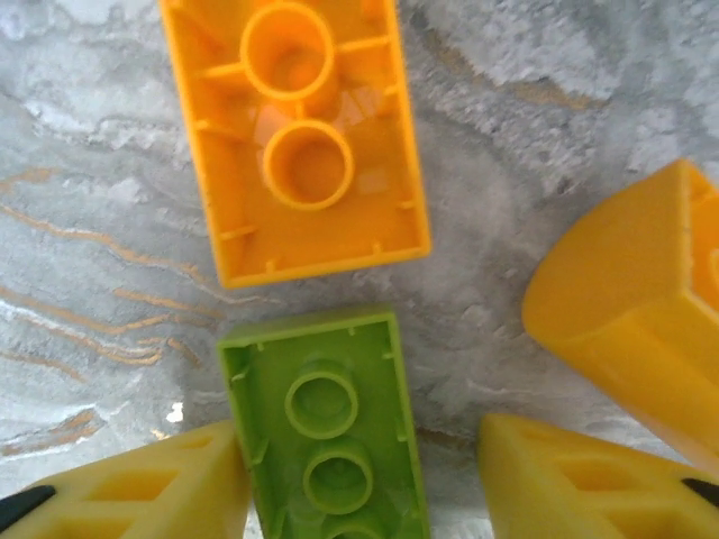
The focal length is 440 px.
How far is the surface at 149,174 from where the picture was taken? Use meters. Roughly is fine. 0.08 m
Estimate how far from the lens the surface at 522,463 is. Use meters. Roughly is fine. 0.07 m
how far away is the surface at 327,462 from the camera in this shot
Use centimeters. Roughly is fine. 8 cm
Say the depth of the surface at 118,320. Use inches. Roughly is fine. 4 in
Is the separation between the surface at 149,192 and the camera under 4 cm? no
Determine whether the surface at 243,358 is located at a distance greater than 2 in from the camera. yes
